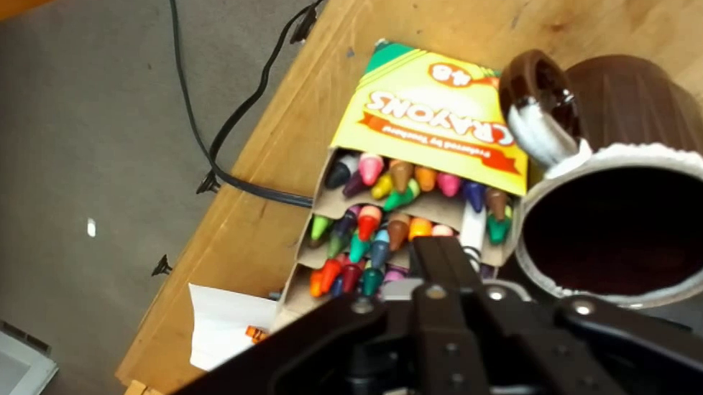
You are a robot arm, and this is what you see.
What's the range from the camera to the spot at <495, 284>?
a) 0.26 m
b) 0.13 m
Answer: b)
What distance separates the brown mug at <635, 105> from the camera?
a) 0.19 m
b) 0.34 m
c) 0.10 m
Answer: a)
Checking: how far is the open crayon box at <448, 120> from my camera right now?
a) 0.11 m
b) 0.21 m
Answer: b)
how about the spot at <406, 226>, is it farther than 0.44 m from the camera
a) Yes
b) No
Answer: b)
